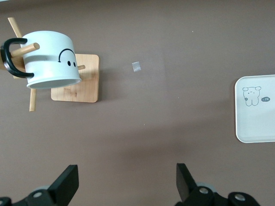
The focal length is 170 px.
To line up with the cup at (51, 58), the gripper must shift left.
Along where the gripper points, the separation between its tips and the small grey scrap at (135, 67) is 16 inches.
Moving straight along its axis, the tool tip reaches the level of the cup at (51, 58) after 5 inches.
From the wrist cam's viewpoint, getting the tool on the small grey scrap at (135, 67) means going up.
